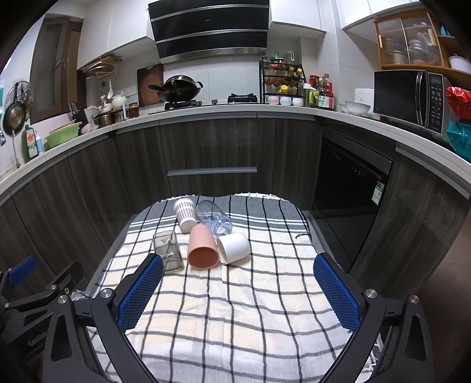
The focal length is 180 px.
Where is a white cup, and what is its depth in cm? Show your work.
Pixel: (232, 246)
Endpoints: (229, 234), (238, 260)
Apparent size = √((238 - 229)² + (260 - 234)²) = 28 px
True size ≈ 6.5 cm
Distance = focal length · true size / apparent size = 180 · 6.5 / 28 = 41.8 cm
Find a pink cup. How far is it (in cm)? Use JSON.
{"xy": [203, 257], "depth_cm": 41.2}
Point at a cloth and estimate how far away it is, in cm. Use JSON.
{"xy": [257, 318], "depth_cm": 29.9}
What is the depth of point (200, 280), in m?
0.387
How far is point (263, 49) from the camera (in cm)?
108.4
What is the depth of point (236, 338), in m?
0.264
